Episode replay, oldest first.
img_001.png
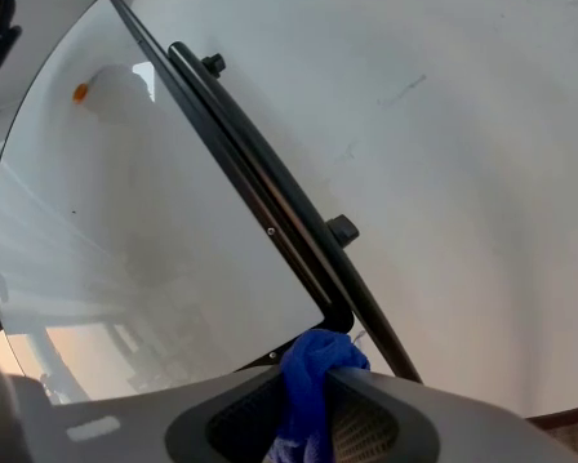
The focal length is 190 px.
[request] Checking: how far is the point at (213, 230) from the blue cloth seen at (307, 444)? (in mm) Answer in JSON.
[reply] {"value_mm": 169}
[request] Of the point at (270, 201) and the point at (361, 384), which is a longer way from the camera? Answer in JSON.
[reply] {"value": "point at (270, 201)"}
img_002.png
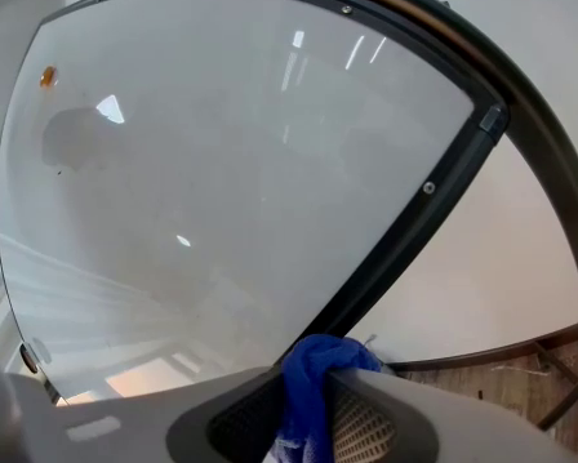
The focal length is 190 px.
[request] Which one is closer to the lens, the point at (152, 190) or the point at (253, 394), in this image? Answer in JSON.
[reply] {"value": "point at (253, 394)"}
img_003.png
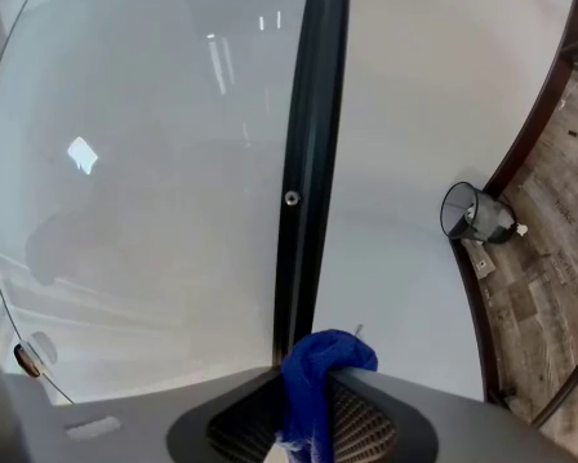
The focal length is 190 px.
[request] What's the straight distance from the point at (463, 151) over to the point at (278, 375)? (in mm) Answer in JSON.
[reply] {"value_mm": 887}
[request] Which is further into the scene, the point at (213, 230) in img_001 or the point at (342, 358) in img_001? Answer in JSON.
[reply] {"value": "point at (213, 230) in img_001"}
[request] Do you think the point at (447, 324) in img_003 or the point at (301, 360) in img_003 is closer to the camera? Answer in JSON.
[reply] {"value": "point at (301, 360) in img_003"}
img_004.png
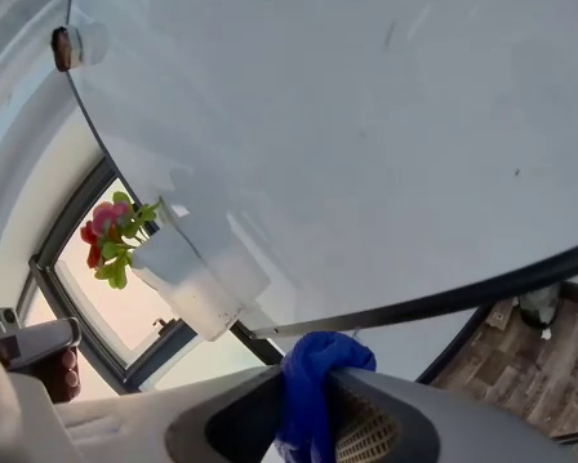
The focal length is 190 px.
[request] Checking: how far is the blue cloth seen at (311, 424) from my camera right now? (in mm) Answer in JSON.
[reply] {"value_mm": 70}
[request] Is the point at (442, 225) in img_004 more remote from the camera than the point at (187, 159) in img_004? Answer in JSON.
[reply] {"value": false}
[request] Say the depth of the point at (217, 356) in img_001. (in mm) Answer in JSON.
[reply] {"value_mm": 162}
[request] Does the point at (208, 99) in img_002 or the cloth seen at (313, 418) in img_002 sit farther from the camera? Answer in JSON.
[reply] {"value": "point at (208, 99) in img_002"}
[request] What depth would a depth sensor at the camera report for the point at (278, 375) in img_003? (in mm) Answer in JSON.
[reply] {"value_mm": 84}
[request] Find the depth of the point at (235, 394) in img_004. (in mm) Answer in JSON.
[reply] {"value_mm": 61}
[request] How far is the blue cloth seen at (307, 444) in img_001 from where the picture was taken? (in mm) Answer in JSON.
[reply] {"value_mm": 71}
